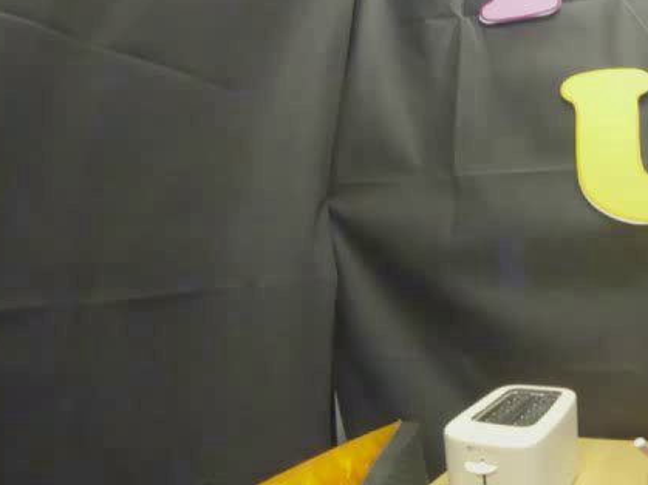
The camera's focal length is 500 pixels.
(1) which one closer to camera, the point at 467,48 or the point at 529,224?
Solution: point at 529,224
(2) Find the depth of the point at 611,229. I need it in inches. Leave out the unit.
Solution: 30.1
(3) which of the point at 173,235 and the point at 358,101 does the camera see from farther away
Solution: point at 358,101
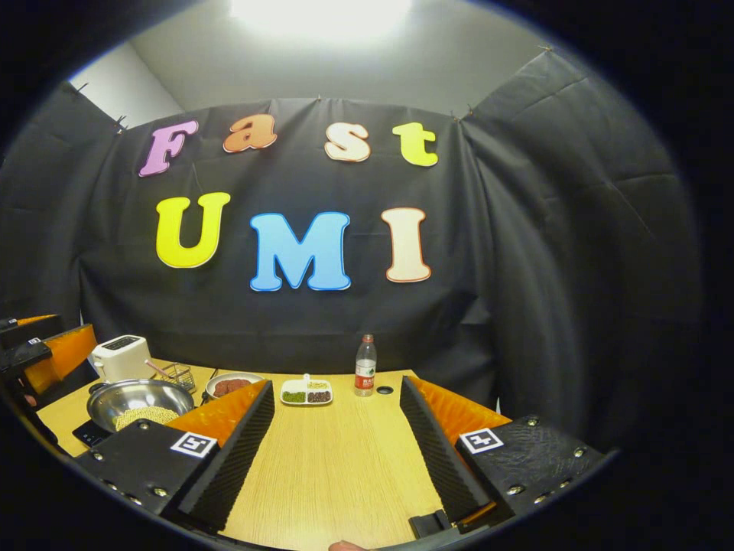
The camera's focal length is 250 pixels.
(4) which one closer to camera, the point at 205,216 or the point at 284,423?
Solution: point at 284,423
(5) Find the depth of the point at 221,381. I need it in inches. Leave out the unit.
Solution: 24.7
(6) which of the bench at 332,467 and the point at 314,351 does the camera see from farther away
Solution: point at 314,351
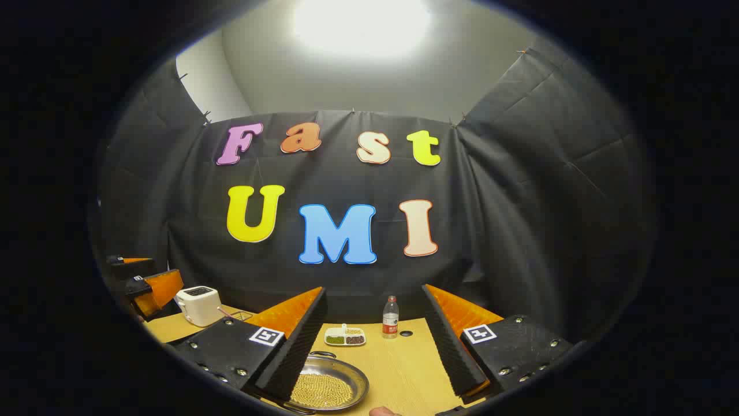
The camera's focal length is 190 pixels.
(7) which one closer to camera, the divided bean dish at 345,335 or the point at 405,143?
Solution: divided bean dish at 345,335
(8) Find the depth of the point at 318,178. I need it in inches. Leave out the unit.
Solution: 36.0
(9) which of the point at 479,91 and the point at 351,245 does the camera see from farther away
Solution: point at 479,91
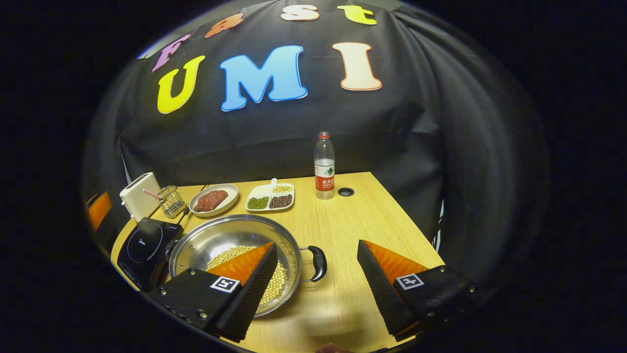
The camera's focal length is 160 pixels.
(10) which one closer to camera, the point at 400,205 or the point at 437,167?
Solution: point at 437,167
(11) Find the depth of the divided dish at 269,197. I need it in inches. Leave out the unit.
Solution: 19.7
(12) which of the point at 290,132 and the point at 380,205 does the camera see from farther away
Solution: point at 290,132
